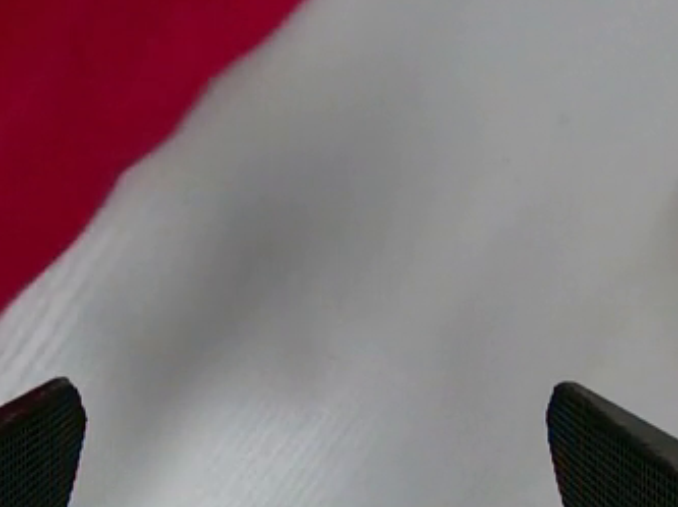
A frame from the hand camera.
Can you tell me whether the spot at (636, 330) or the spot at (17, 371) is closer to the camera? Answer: spot at (17, 371)
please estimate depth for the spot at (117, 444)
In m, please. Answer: 0.264
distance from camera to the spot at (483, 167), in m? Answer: 0.290
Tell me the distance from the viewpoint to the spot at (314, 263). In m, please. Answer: 0.278
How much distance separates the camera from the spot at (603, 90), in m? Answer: 0.300
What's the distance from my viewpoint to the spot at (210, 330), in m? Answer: 0.270
